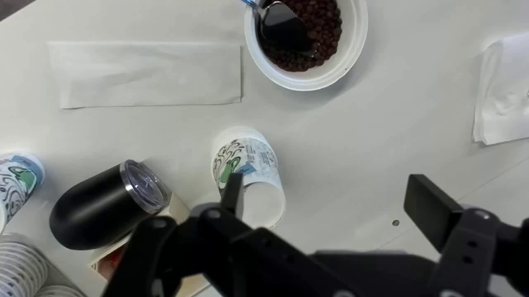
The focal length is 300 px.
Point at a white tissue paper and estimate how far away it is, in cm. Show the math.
Location: (110, 73)
Edges: (54, 75), (240, 75)
Size in the image = 240 - 54 = 186 px
Physical size ~ 23.6 cm
Distance = focal length * physical size / size in the image = 300 * 23.6 / 186 = 38.1 cm
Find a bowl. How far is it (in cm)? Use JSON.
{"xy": [322, 75], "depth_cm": 40.3}
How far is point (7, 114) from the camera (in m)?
0.388
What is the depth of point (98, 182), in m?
0.370
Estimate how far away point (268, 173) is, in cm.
31.8
